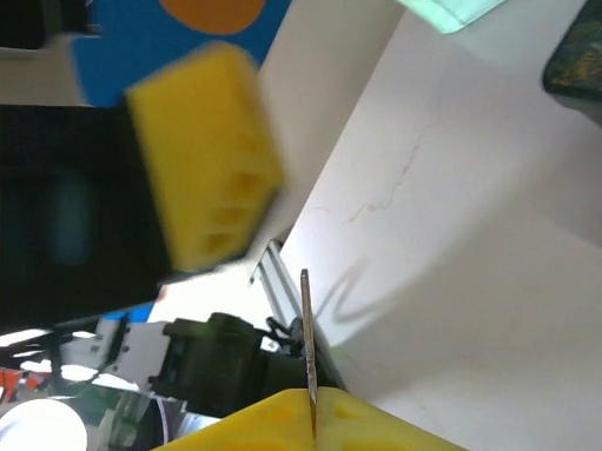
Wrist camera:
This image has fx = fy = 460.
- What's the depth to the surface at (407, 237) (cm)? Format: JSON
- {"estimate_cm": 41.8}
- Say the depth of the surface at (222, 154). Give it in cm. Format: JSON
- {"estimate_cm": 10.8}
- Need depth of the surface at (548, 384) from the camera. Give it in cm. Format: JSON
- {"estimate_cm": 24.8}
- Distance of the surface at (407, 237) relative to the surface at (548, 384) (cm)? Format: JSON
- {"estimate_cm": 19.1}
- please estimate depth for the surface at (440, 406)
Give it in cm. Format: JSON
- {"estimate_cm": 30.9}
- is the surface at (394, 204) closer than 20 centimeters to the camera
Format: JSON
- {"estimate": false}
